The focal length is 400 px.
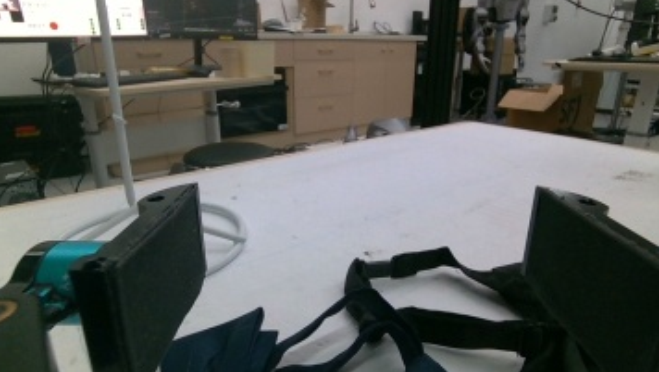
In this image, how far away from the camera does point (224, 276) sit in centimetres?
24.1

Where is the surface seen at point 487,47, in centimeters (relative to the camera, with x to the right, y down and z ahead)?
(166.6, -146.3, 423.1)

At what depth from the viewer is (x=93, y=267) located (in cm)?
6.2

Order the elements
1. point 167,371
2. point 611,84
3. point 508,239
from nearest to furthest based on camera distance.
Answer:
point 167,371
point 508,239
point 611,84

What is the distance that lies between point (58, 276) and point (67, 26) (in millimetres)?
1760

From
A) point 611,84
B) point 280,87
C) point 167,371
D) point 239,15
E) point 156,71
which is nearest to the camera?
point 167,371

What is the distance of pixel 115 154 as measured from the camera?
170.9 cm

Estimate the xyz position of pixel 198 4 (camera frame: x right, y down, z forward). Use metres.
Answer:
(-0.607, -0.844, 1.845)

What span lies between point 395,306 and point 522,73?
5.096 meters

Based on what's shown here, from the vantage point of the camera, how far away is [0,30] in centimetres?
129.6

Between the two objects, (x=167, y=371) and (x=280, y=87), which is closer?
(x=167, y=371)

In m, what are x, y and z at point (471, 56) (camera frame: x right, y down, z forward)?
(1.525, -1.397, 4.331)

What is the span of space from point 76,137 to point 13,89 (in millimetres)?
512

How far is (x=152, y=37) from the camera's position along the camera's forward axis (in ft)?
5.648

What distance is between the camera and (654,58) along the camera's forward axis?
6.560 feet

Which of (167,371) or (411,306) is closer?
(167,371)

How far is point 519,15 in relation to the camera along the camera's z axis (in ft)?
13.502

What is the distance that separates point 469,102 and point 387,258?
14.815 ft

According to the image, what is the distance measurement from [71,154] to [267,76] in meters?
1.496

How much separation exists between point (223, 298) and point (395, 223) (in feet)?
0.509

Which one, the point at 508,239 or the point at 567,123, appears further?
the point at 567,123

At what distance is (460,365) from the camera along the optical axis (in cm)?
17.6

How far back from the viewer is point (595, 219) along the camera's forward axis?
0.078 m
